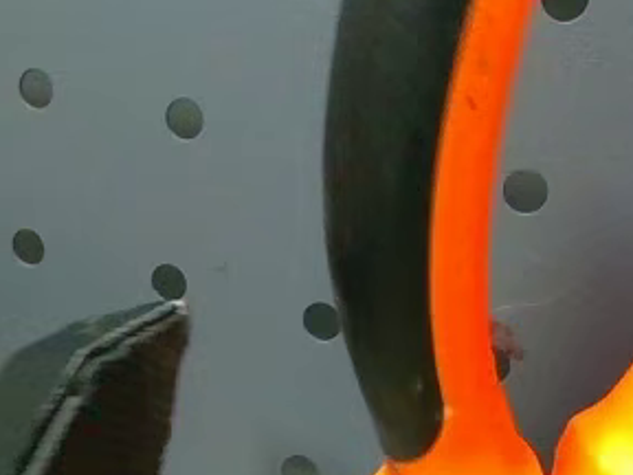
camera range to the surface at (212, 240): 137 mm
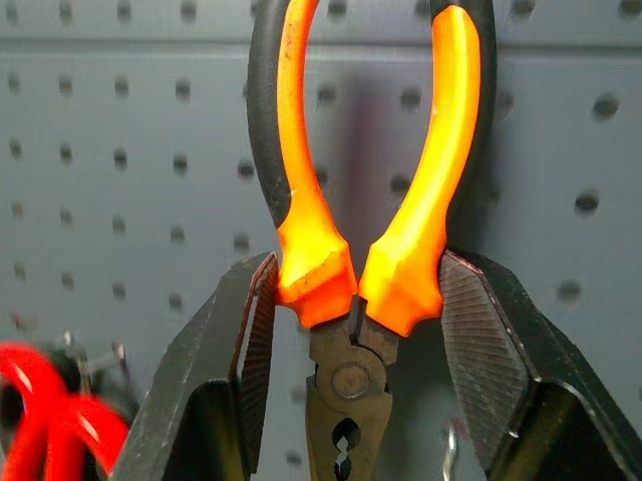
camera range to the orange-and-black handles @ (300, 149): 82 mm
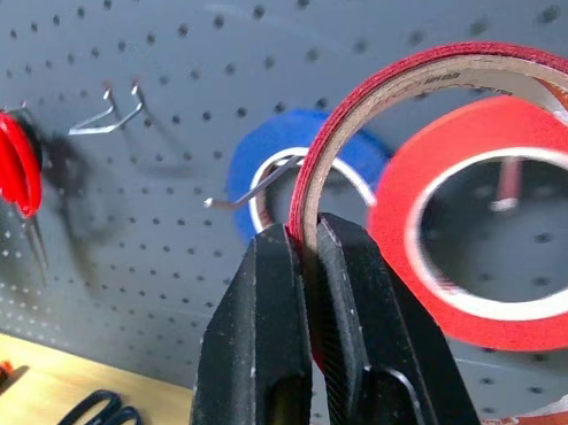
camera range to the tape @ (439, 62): 88 mm
